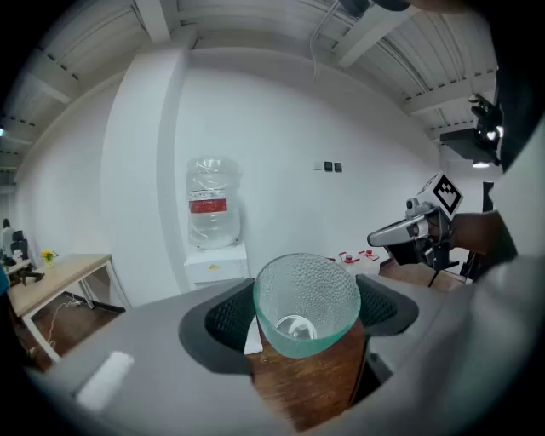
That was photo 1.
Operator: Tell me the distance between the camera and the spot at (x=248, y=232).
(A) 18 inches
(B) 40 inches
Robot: (B) 40 inches
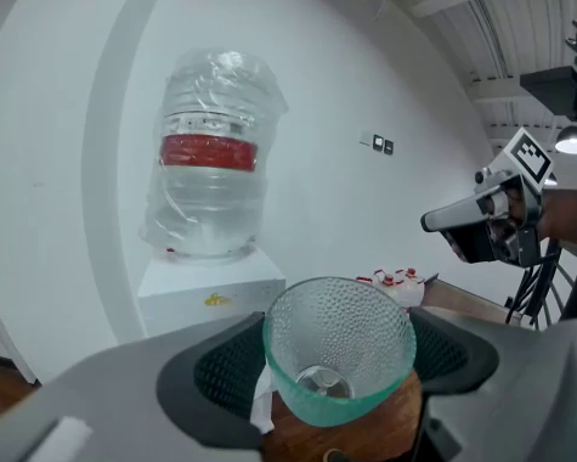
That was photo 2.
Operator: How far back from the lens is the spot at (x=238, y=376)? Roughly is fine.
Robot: 3 inches
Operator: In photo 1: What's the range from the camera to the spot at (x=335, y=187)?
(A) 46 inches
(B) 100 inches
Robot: (A) 46 inches
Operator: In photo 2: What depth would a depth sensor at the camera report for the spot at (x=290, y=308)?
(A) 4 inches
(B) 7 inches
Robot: (A) 4 inches
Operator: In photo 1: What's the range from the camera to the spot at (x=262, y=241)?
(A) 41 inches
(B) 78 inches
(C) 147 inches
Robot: (A) 41 inches
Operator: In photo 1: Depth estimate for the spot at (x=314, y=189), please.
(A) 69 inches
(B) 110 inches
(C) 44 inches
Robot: (C) 44 inches
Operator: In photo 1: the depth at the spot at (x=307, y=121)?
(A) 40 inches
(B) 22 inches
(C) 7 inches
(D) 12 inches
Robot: (A) 40 inches
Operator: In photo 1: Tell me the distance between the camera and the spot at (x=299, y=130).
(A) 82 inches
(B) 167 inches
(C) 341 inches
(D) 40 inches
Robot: (D) 40 inches
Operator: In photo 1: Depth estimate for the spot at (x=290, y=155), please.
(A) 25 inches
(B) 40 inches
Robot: (B) 40 inches
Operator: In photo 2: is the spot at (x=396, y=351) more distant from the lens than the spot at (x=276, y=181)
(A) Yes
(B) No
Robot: (B) No
